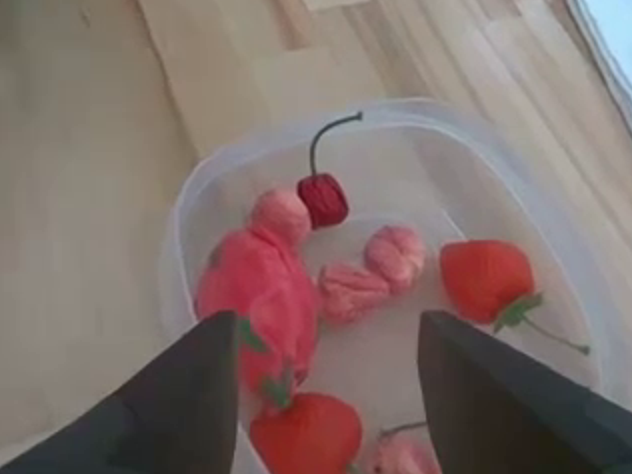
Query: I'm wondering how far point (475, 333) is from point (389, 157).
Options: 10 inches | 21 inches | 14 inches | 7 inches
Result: 10 inches
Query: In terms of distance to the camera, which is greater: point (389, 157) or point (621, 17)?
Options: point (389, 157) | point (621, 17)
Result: point (621, 17)
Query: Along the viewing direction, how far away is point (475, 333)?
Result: 4 inches
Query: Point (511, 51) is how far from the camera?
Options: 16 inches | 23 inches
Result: 16 inches
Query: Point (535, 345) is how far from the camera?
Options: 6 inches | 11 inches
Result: 11 inches
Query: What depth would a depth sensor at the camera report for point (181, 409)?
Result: 3 inches
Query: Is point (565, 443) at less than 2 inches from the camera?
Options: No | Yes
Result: No
